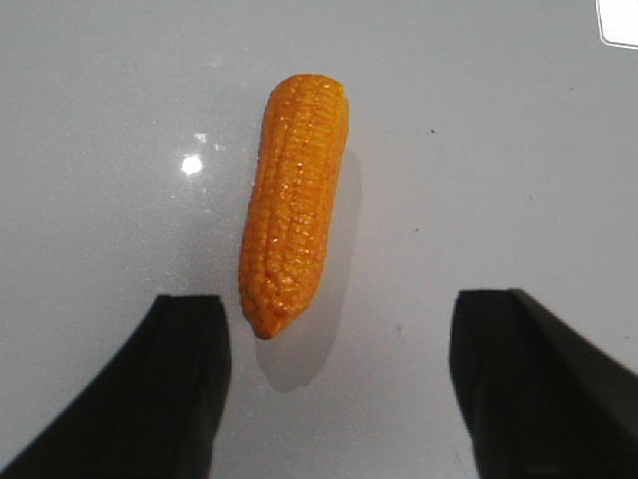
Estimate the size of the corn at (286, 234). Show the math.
True span: about 13.0 cm
Edges: (268, 338), (314, 75)
Span in pixels = sqrt((314 - 268)^2 + (338 - 75)^2) = 267 px
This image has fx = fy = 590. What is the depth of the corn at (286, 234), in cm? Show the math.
Distance = focal length * true span / span in pixels = 590 * 13.0 / 267 = 28.7 cm
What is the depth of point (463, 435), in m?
0.258
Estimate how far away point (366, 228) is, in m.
0.306
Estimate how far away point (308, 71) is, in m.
0.359
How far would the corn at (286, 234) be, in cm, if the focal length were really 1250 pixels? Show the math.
Distance = focal length * true span / span in pixels = 1250 * 13.0 / 267 = 60.9 cm
